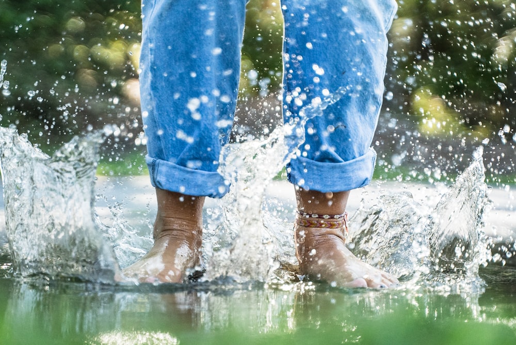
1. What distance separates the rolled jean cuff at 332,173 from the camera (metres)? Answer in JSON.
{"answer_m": 1.36}
